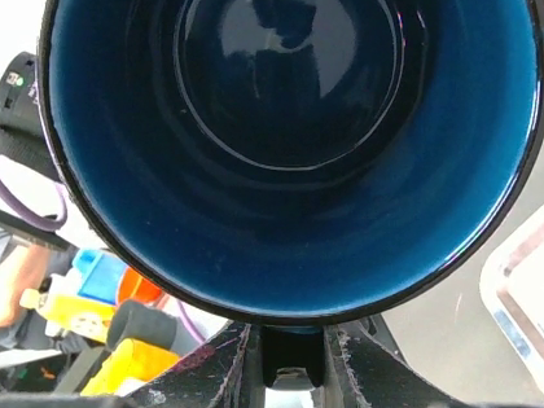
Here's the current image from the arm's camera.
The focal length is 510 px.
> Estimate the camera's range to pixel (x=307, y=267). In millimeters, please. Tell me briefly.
From the viewpoint of this photo, pixel (x=307, y=267) is 121 millimeters away.
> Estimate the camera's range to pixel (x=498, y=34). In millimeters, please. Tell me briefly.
From the viewpoint of this photo, pixel (x=498, y=34) is 100 millimeters away.
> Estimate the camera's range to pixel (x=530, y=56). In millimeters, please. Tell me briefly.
From the viewpoint of this photo, pixel (x=530, y=56) is 93 millimeters away.
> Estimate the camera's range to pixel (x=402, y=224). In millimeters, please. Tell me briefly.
From the viewpoint of this photo, pixel (x=402, y=224) is 120 millimeters away.
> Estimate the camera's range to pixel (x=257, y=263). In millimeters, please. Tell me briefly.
From the viewpoint of this photo, pixel (x=257, y=263) is 122 millimeters away.
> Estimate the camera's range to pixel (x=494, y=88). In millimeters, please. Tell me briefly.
From the viewpoint of this photo, pixel (x=494, y=88) is 105 millimeters away.
